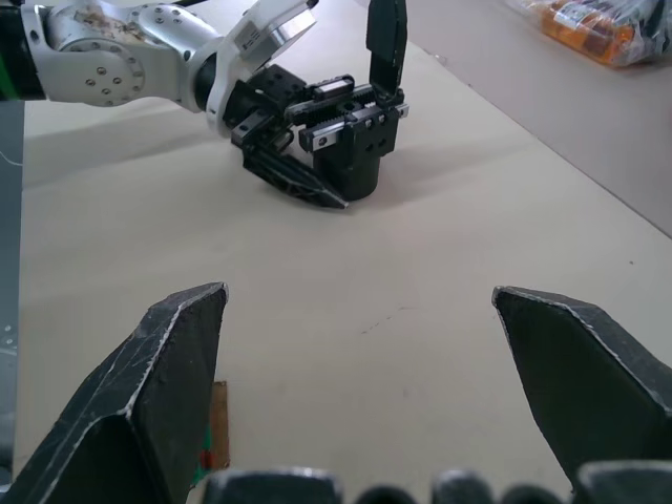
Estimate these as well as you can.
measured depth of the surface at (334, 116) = 272 millimeters.
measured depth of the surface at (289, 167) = 279 millimeters.
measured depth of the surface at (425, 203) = 289 millimeters.
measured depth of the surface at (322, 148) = 272 millimeters.
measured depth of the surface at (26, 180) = 297 millimeters.
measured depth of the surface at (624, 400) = 62 millimeters.
